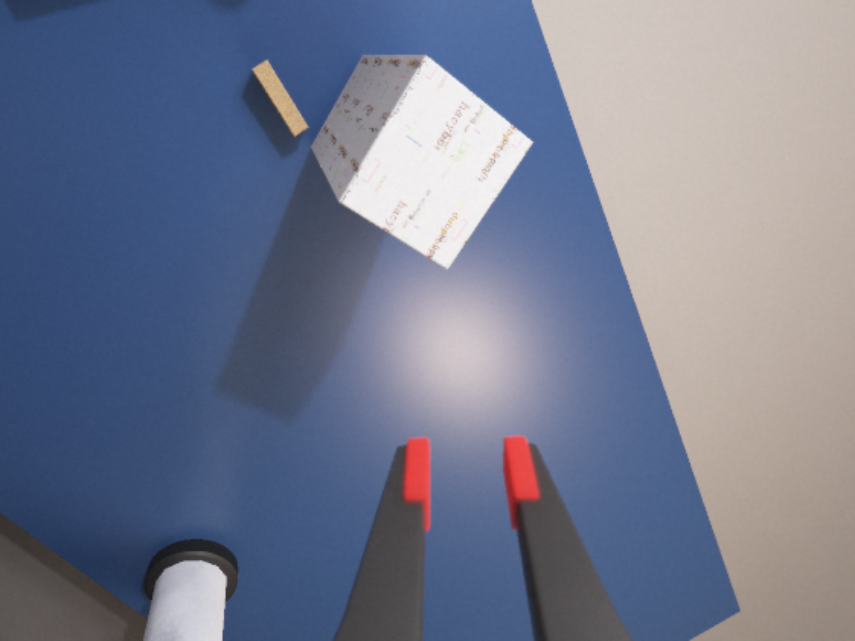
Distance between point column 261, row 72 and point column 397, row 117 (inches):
7.6
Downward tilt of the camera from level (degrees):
63
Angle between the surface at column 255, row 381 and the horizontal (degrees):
0
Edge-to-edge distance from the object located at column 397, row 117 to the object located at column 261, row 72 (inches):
0.4
